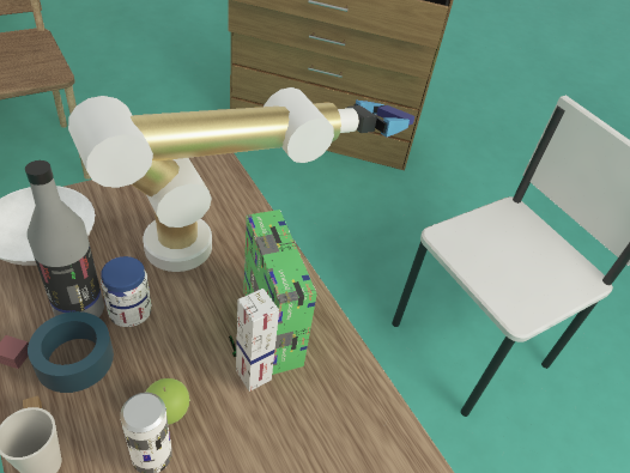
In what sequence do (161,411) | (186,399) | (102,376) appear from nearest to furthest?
1. (161,411)
2. (186,399)
3. (102,376)

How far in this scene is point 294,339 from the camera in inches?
33.76

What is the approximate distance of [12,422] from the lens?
2.405 ft

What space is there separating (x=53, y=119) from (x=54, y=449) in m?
2.218

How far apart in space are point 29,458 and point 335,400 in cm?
42.1

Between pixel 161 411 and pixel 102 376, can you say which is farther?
pixel 102 376

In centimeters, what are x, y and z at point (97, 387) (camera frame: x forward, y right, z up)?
(86.7, -32.3, -22.4)

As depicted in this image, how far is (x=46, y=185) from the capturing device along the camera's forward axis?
749 millimetres

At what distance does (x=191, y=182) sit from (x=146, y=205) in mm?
265

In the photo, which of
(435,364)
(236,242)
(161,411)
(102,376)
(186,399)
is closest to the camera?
(161,411)

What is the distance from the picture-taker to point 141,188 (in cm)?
89.9

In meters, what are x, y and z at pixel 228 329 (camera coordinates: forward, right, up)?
(0.961, -0.144, -0.155)

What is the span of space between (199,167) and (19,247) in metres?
0.382

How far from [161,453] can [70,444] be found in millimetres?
147

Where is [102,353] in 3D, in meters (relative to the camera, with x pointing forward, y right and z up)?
(0.852, -0.311, -0.172)

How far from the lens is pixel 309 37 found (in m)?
2.247

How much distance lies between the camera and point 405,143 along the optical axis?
253.2cm

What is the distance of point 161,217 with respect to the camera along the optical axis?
92.7cm

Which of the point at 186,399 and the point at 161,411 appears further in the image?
the point at 186,399

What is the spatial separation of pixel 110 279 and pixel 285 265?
273mm

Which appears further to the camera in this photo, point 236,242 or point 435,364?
point 435,364

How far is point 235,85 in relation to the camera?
2555mm

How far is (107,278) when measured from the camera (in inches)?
34.49
